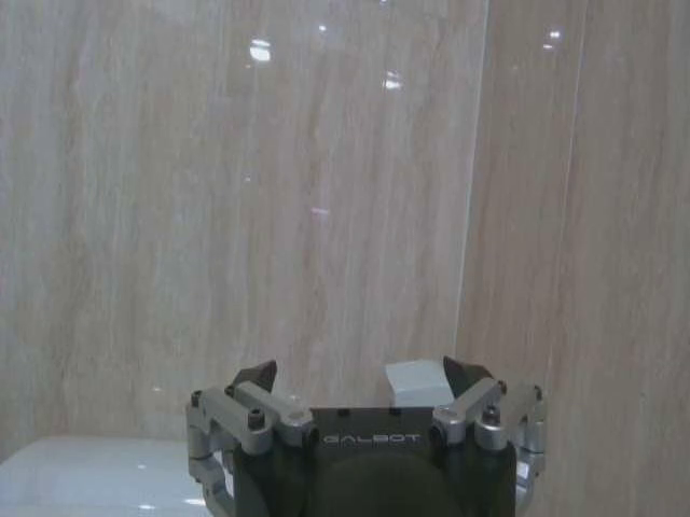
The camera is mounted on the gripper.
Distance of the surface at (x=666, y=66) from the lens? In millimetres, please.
314 millimetres

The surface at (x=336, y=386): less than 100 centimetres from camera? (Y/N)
Y

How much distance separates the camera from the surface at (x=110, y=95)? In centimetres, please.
58.6 centimetres

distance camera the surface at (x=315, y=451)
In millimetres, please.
124 millimetres

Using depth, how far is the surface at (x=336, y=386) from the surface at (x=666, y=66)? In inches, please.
21.7 inches

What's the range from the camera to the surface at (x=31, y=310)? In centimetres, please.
58.8 centimetres

